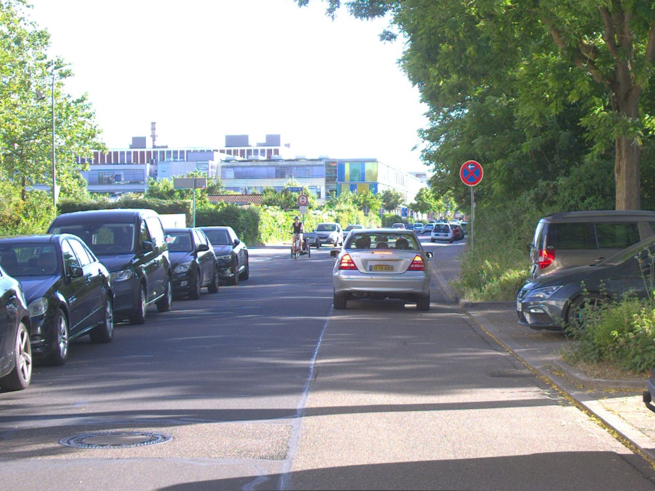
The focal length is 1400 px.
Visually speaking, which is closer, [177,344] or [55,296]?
[55,296]

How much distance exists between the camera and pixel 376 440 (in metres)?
9.96

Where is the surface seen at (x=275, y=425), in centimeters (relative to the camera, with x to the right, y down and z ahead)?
(-39, 136, 1064)

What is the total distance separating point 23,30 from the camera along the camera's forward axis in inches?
2398

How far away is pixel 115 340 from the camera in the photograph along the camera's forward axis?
18260mm

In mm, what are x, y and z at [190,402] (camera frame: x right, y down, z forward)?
(-1166, 1325, 11956)

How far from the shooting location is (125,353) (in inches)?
665

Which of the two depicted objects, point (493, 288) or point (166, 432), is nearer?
point (166, 432)

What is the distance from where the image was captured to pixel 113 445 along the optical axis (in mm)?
9724

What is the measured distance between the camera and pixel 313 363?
50.9 feet

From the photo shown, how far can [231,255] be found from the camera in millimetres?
34266

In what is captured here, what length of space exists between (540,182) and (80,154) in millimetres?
38452

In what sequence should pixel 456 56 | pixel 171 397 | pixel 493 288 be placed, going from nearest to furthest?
pixel 171 397, pixel 493 288, pixel 456 56

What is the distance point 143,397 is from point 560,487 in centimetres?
511

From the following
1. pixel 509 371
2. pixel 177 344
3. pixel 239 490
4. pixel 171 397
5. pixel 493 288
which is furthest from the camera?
pixel 493 288

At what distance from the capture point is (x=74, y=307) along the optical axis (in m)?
15.8

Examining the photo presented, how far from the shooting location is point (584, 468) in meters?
8.92

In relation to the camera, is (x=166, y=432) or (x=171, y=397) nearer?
(x=166, y=432)

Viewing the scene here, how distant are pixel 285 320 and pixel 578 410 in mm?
10153

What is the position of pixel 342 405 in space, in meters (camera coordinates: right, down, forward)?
(0.13, 1.34, 11.83)

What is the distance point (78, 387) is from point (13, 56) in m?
46.5

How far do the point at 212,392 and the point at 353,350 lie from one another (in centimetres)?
453

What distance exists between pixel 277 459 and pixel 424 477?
1108 mm
